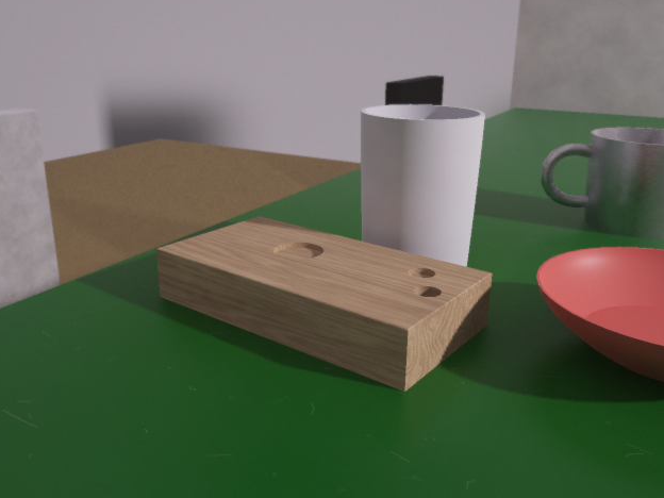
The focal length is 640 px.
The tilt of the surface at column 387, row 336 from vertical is 0 degrees.
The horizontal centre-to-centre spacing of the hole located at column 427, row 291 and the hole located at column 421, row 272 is 2.6 centimeters.
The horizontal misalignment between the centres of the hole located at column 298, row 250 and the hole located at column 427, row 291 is 9.2 centimeters.
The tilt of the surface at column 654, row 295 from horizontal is 38 degrees.
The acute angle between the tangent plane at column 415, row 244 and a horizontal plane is 88 degrees.
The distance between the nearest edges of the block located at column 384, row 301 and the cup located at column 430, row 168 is 0.8 centimeters.
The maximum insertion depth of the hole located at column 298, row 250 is 0.3 centimeters.
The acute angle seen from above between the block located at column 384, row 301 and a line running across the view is 37 degrees.
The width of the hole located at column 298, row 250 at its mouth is 3.0 centimeters.
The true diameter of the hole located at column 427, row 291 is 1.4 centimeters.
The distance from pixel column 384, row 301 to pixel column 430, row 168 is 10.1 centimeters.
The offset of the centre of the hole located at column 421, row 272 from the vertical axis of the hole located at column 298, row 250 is 7.8 centimeters.
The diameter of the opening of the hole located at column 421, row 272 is 1.5 centimeters.
